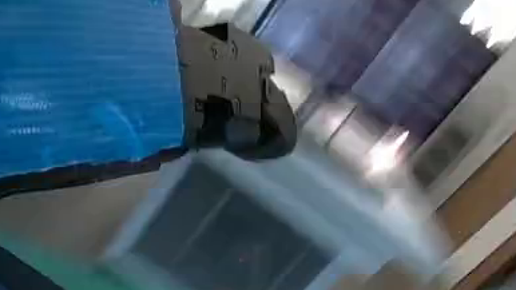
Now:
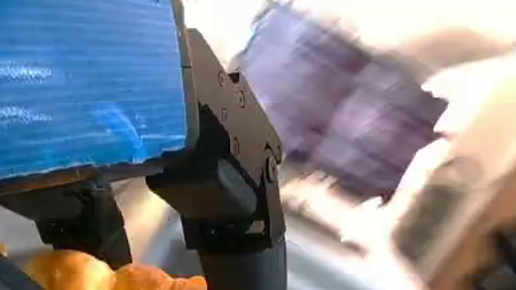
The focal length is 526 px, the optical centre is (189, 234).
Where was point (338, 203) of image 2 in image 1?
[367, 140]
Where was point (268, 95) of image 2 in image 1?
[310, 20]
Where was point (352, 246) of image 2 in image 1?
[372, 190]
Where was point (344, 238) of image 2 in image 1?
[365, 178]
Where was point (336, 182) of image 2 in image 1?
[367, 119]
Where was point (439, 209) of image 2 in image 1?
[453, 146]
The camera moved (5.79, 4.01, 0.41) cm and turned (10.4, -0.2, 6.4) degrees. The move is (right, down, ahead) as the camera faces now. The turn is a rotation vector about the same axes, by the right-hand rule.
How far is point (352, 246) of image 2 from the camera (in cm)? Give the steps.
Match in image 1: (372, 190)
Lens distortion: small
Corrected for the turn = (372, 190) rotated by (-10.4, 0.2, -6.4) degrees = (373, 265)
Disparity in x = 373 - 352 = 21 px
Pixels from centre = 373 - 189 = 184 px
Depth = (focal length · move right - pixels from centre · move ahead) / disparity = (526 · 5.79 - 184 · 0.41) / 21 = (3045.54 - 75.44) / 21 = 2970.1 / 21 = 141.4 cm
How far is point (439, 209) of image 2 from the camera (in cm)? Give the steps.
Match in image 1: (453, 146)
Lens distortion: small
Corrected for the turn = (453, 146) rotated by (-10.4, 0.2, -6.4) degrees = (444, 214)
Disparity in x = 444 - 439 = 5 px, too small to triangulate
Estimated depth ≈ 440.7 cm
